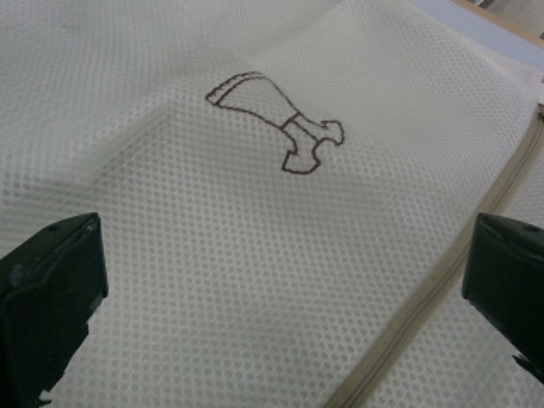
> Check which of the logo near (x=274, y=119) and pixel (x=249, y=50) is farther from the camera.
Seen from the camera, of the logo near (x=274, y=119) and pixel (x=249, y=50) the further one is pixel (x=249, y=50).
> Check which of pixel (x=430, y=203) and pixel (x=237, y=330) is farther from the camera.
Seen from the camera, of pixel (x=430, y=203) and pixel (x=237, y=330) the further one is pixel (x=430, y=203).
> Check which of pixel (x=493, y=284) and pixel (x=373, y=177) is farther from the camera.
Seen from the camera, of pixel (x=493, y=284) and pixel (x=373, y=177) the further one is pixel (x=373, y=177).
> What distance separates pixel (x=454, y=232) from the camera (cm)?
Pixel (x=454, y=232) has a depth from the camera of 19.1 centimeters.
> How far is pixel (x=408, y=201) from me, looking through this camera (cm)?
In camera coordinates, pixel (x=408, y=201) has a depth of 19.5 centimeters.
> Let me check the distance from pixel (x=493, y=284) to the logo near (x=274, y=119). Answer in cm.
Going straight from pixel (x=493, y=284) to the logo near (x=274, y=119) covers 13.8 centimeters.
